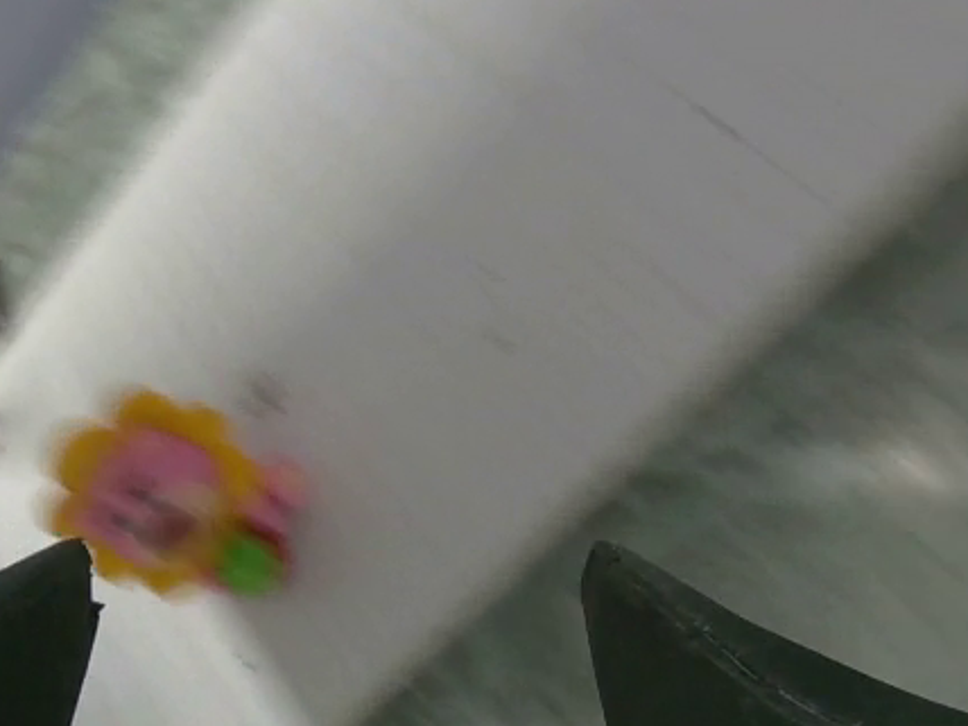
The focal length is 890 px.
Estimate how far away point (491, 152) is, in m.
0.248
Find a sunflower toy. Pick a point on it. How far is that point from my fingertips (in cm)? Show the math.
Where the fingertips would meet: at (335, 564), depth ≈ 14.9 cm
Sunflower toy: at (177, 514), depth ≈ 23.2 cm
Forward = object depth − fingertip depth = 23.2 − 14.9 = 8.3 cm
Right of the fingertips ≈ -4.4 cm
Down from the fingertips ≈ -0.3 cm
Total distance = √(forward² + right² + down²) = √(8.3² + (-4.4)² + (-0.3)²) = 9.4 cm
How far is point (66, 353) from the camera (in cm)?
32.7
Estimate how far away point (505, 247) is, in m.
0.242
